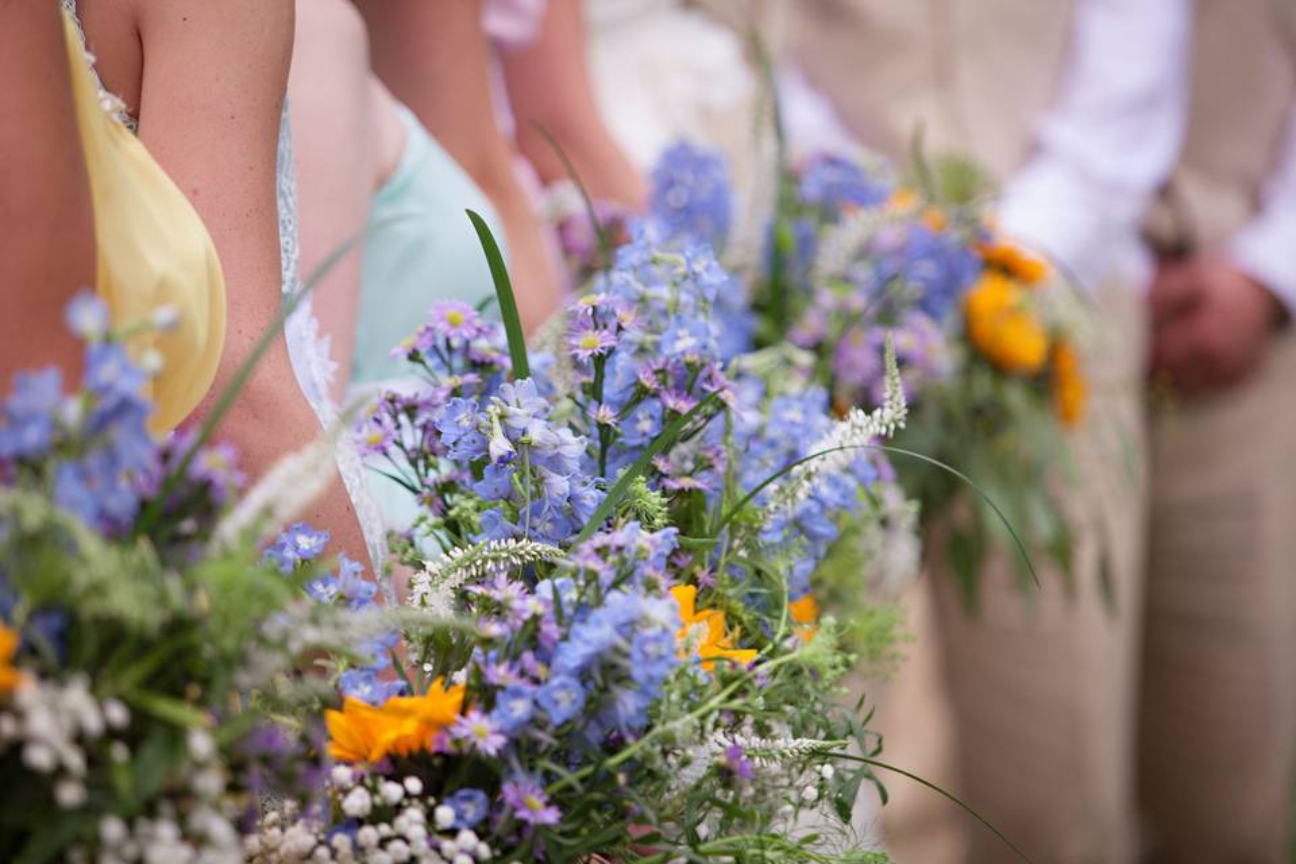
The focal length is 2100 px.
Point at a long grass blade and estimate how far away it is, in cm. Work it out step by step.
Pixel: (901, 452)
Opposite edges: (752, 488), (1011, 523)
Apparent span = sqrt((1011 - 752)^2 + (523 - 488)^2) = 261 px
Actual span: about 15.0 cm
Depth = focal length * actual span / apparent span = 2100 * 15.0 / 261 = 120.7 cm
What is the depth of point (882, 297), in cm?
183.9
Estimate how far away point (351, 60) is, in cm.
150.5
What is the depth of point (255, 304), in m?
1.211
